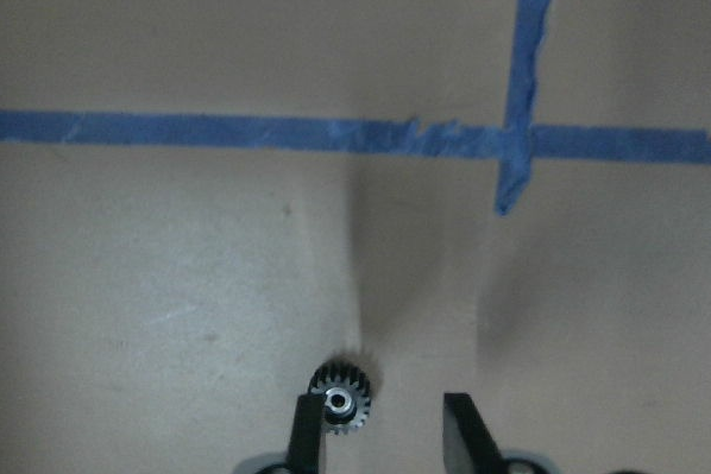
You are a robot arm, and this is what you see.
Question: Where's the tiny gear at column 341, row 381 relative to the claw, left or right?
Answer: Left.

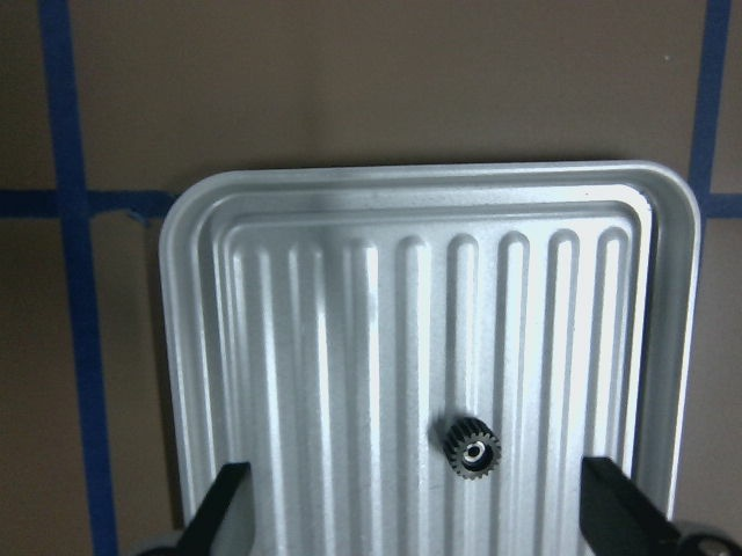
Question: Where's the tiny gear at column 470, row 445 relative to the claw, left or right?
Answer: Right.

